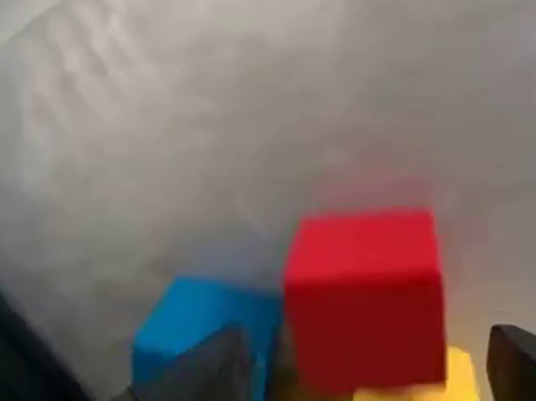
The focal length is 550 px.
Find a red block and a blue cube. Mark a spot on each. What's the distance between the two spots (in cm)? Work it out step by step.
Red block: at (364, 273), depth ≈ 10.6 cm
Blue cube: at (202, 304), depth ≈ 13.7 cm
Gap in the image plane ≈ 3.8 cm
Depth gap = 13.7 - 10.6 = 3.1 cm
Straight-line distance = √(gap in the image plane² + depth gap²) = √(3.8² + 3.1²) = 4.9 cm
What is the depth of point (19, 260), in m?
0.15
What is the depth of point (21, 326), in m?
0.16
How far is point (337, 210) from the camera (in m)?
0.13
